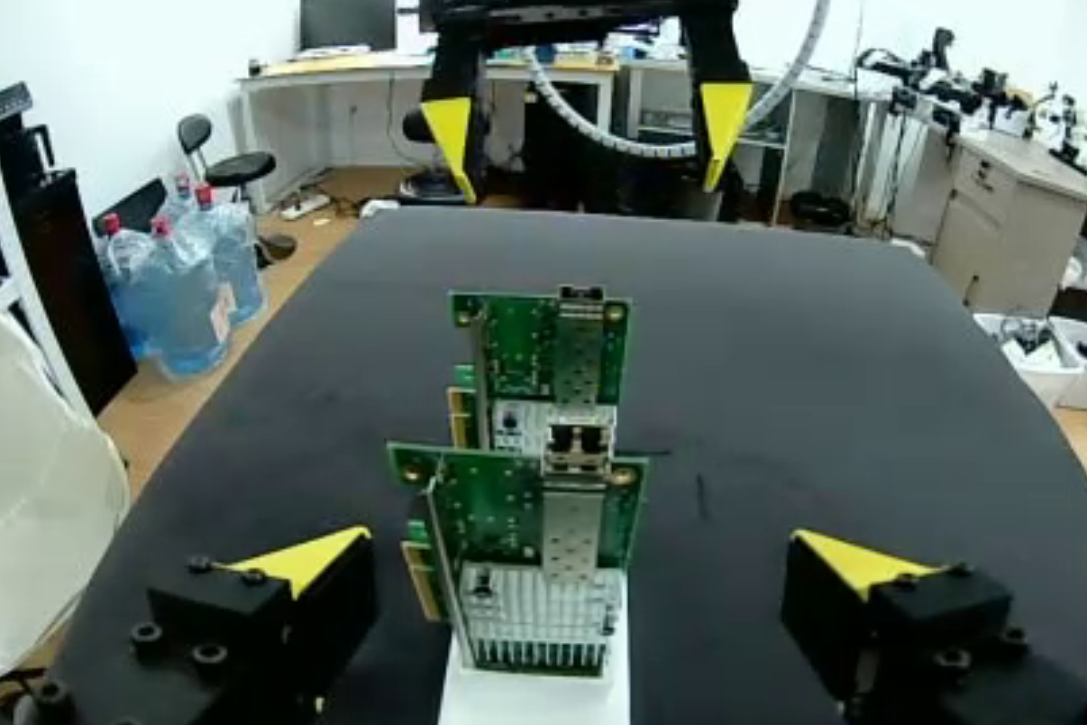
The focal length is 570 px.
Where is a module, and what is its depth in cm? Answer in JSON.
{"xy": [517, 547], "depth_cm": 15.3}
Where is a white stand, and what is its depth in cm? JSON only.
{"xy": [493, 718], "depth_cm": 19.3}
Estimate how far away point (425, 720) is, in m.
0.197
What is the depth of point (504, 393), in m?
0.219
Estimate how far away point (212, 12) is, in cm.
187.9
